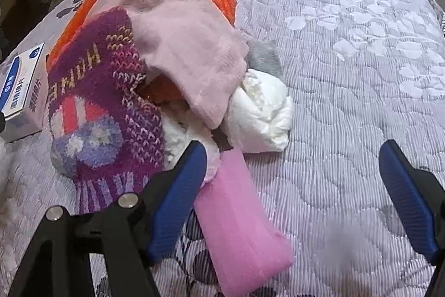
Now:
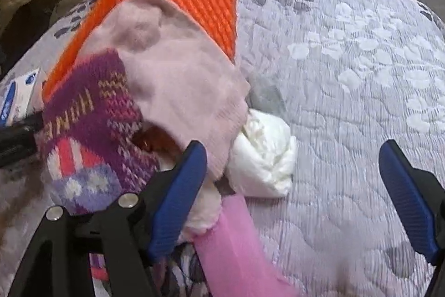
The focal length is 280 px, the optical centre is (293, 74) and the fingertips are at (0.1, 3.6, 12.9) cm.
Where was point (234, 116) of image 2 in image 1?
[234, 70]
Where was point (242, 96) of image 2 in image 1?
[241, 55]
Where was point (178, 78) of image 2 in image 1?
[182, 33]
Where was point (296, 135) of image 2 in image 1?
[293, 97]
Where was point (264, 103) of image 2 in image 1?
[262, 65]
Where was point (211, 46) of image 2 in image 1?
[213, 8]
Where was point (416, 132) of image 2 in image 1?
[409, 98]
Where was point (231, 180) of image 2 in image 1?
[229, 134]
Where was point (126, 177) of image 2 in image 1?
[128, 127]
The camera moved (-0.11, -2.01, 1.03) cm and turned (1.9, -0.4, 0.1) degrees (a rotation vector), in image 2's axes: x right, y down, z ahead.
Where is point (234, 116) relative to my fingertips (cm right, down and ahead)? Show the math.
Same point in image 1: (234, 70)
Lens distortion: small
Corrected for the turn = (234, 70) rotated by (-1.9, 0.4, -0.1) degrees = (236, 79)
Parallax in y = 79 - 116 = -37 px
Pixels from centre = 79 - 74 = 5 px
Depth = (focal length × move down - pixels from centre × move ahead) / parallax = (280 × (-2.01) - 5 × 1.03) / (-37) = (-562.8 - 5.15) / (-37) = -567.95 / (-37) = 15.4 cm
Right of the camera = (x - centre x) × depth / focal length = (234 - 293) × 15.4 / 280 = -3.2 cm
Down from the camera = (y - centre y) × depth / focal length = (116 - 74) × 15.4 / 280 = 2.3 cm
From the fingertips = (right, down, depth) - fingertips = (-3.2, 2.3, 15.4) - (0.1, 3.6, 12.9) = (-3.3, -1.3, 2.5) cm
Between the fingers? no
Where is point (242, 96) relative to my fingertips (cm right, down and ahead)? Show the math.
Same point in image 1: (241, 55)
Lens distortion: small
Corrected for the turn = (241, 55) rotated by (-1.9, 0.4, -0.1) degrees = (243, 64)
Parallax in y = 64 - 96 = -32 px
Pixels from centre = 64 - 74 = -10 px
Depth = (focal length × move down - pixels from centre × move ahead) / parallax = (280 × (-2.01) - (-10) × 1.03) / (-32) = (-562.8 - (-10.3)) / (-32) = -552.5 / (-32) = 17.3 cm
Right of the camera = (x - centre x) × depth / focal length = (242 - 293) × 17.3 / 280 = -3.2 cm
Down from the camera = (y - centre y) × depth / focal length = (96 - 74) × 17.3 / 280 = 1.4 cm
From the fingertips = (right, down, depth) - fingertips = (-3.2, 1.4, 17.3) - (0.1, 3.6, 12.9) = (-3.3, -2.2, 4.4) cm
Between the fingers? no
